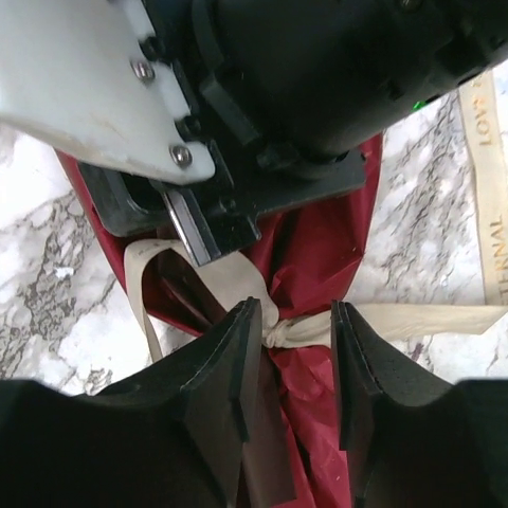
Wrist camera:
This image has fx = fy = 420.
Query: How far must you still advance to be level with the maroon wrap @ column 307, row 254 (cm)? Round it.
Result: 5 cm.
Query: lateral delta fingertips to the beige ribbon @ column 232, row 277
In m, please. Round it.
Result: From here, 0.03 m to the left.
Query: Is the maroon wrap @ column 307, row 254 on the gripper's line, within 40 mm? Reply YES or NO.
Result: YES
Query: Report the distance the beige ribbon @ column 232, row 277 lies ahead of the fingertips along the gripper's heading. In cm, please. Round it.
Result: About 3 cm along the axis.
